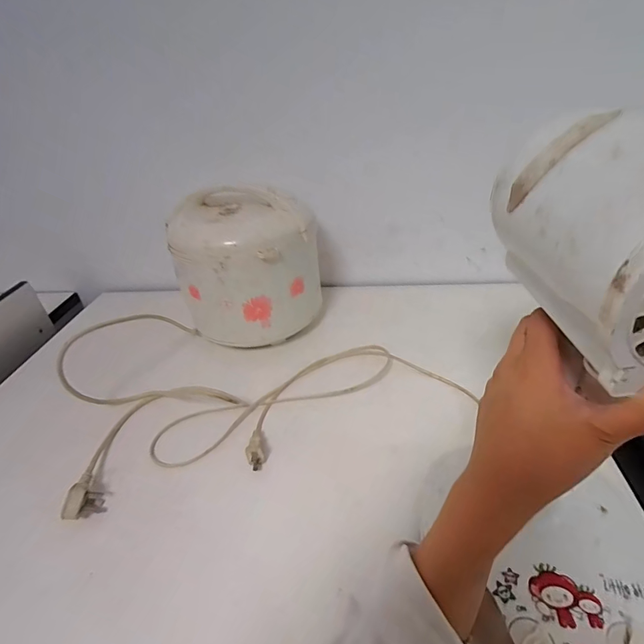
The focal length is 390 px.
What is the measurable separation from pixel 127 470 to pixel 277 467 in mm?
183

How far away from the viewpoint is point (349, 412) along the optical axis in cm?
51.0

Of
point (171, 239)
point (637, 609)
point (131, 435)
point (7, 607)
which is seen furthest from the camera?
point (171, 239)

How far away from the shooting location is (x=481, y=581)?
0.736 ft

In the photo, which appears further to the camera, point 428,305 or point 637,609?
point 428,305

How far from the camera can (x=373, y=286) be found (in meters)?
0.747

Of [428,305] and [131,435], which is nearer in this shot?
[131,435]

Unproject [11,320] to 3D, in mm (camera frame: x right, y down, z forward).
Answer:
(-550, -3, 689)

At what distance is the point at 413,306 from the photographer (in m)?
0.719

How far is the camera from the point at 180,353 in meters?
0.642

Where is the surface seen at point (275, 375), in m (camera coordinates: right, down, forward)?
(-0.080, 0.091, 0.659)

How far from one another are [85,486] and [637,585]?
0.522m

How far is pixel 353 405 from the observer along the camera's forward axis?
517mm

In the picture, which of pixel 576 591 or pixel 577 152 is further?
pixel 576 591

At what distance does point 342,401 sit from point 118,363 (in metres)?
0.325

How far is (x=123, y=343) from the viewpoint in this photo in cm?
55.4

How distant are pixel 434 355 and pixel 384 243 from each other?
9.07 inches

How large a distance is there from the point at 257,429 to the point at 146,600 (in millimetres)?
198

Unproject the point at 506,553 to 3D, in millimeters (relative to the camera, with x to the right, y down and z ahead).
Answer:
(151, 190, 318)

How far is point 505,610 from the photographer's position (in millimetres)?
288

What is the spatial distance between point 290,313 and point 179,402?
0.204 meters

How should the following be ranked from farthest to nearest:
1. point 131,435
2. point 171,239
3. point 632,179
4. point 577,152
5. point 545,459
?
point 171,239
point 131,435
point 545,459
point 577,152
point 632,179

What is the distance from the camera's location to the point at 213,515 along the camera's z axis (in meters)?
0.422
